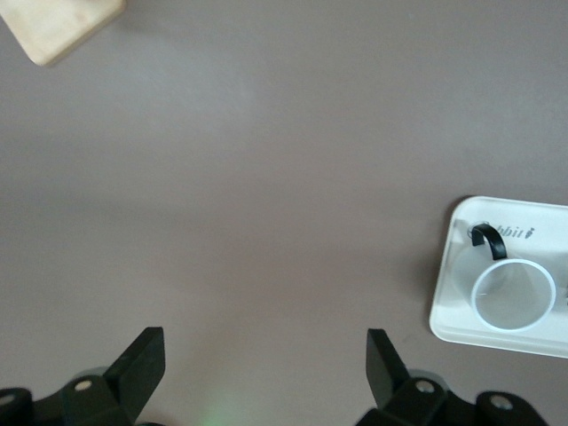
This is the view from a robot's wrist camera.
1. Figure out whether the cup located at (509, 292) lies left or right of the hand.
Confirmed: right.
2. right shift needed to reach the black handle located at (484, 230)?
Yes
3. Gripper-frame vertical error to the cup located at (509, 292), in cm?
Shift 6.7 centimeters down.
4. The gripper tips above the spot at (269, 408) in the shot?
Yes.
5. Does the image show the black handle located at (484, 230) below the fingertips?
No.
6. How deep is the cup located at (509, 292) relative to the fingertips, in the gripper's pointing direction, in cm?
About 29.5 centimeters along the axis.
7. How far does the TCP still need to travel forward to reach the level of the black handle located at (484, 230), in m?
Still 0.264 meters.
